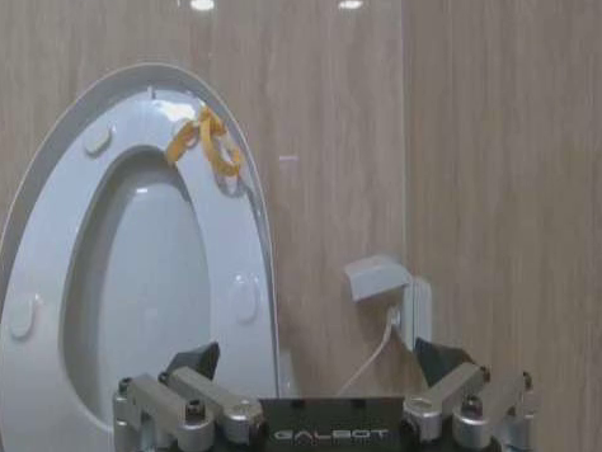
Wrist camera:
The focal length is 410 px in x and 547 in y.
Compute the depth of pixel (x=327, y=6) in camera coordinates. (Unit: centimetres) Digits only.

89.2

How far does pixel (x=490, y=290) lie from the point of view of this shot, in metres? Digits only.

0.563

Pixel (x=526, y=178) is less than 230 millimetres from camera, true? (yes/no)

no

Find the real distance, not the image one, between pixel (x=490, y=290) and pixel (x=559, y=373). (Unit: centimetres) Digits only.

14.6

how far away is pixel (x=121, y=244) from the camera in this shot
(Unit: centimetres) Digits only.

62.6

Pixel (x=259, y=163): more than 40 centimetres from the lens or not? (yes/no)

yes

